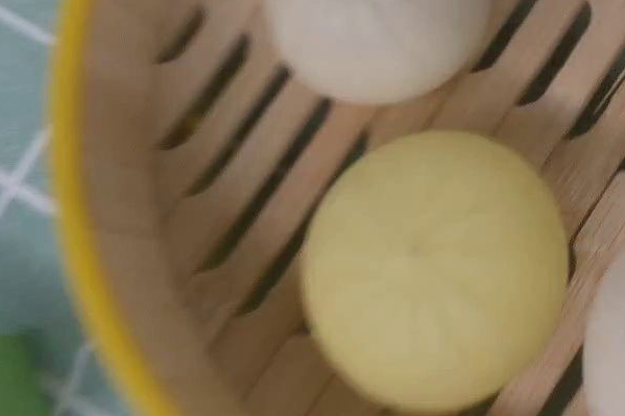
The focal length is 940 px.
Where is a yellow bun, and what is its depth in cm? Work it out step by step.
Location: (435, 272)
Edges: (331, 365), (538, 175)
Apparent size = sqrt((538 - 331)^2 + (365 - 175)^2) = 281 px
Actual size ≈ 6.4 cm
Depth = focal length * actual size / apparent size = 940 * 6.4 / 281 = 21.4 cm
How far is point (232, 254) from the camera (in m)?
0.249
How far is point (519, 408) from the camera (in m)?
0.224
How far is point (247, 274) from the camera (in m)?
0.246
